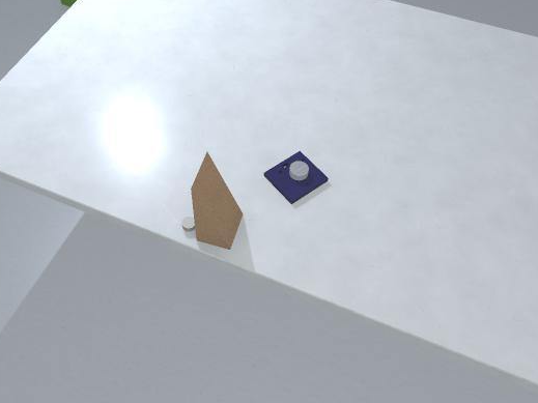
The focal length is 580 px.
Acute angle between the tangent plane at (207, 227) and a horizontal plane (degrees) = 90°
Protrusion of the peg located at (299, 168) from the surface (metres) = 0.015 m
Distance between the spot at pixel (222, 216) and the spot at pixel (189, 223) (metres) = 0.079 m
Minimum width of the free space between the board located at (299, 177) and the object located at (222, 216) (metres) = 0.087 m
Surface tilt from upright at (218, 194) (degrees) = 21°
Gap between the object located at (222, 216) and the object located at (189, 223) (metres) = 0.010 m
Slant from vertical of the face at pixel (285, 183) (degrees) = 89°
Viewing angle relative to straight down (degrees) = 34°
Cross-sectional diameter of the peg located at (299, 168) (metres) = 0.037 m
